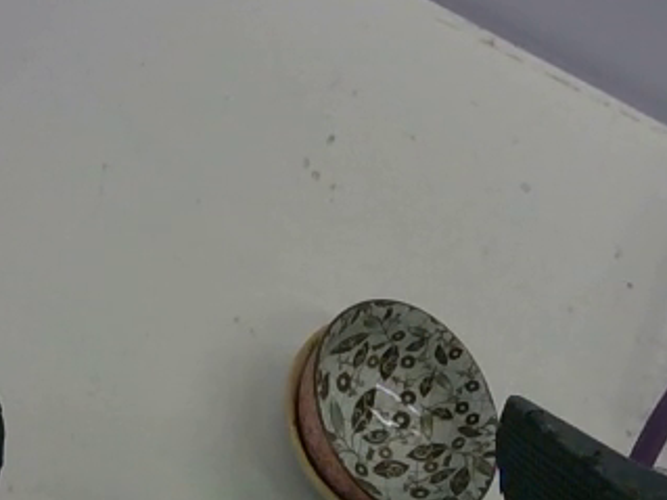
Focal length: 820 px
Distance, the spot at pixel 147,298 to the spot at pixel 515,74 (cm)? Write numbers in words. -> Forty-one centimetres
Given 200 centimetres, is the spot at pixel 515,74 nearer the camera than that? Write 1 for yes and 0 for no. -> 1
Which sits further from the lens, the spot at pixel 435,197 or the spot at pixel 448,360? -> The spot at pixel 435,197
Looking at this photo, what's the depth of the spot at pixel 36,480 (cm)? Write numbers in words. -> Thirty-eight centimetres
What's the depth of the spot at pixel 458,270 in this frame (cm)? Write numbers in words. -> Fifty-seven centimetres
Tell me which of the spot at pixel 147,298 and the spot at pixel 251,38 is more distant from the lens. -> The spot at pixel 251,38
How far is the spot at pixel 36,480 from the spot at pixel 458,270 (cm)? Write numbers in words. -> Thirty-one centimetres
